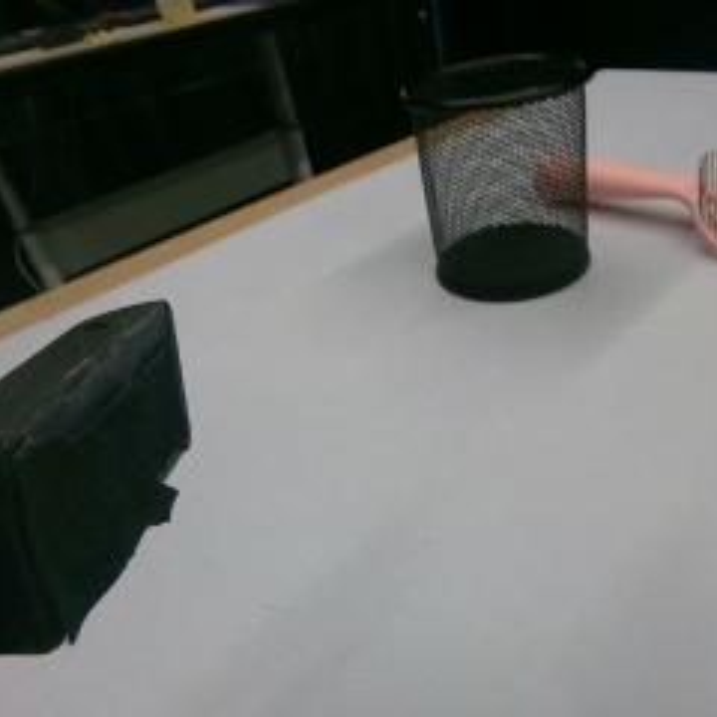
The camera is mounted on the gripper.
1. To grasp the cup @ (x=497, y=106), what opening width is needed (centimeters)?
7.8 cm
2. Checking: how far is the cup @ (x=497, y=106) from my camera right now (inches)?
10.8 in
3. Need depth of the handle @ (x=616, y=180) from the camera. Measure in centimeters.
38.4 cm
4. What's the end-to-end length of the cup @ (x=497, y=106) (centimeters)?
12.9 cm
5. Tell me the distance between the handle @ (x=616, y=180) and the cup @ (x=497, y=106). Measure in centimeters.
13.6 cm
